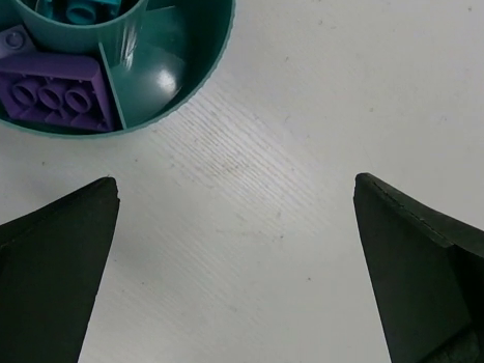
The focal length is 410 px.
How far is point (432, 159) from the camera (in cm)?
36.6
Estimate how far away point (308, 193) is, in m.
0.323
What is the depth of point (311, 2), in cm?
33.3
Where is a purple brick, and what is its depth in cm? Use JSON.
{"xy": [46, 87], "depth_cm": 19.4}
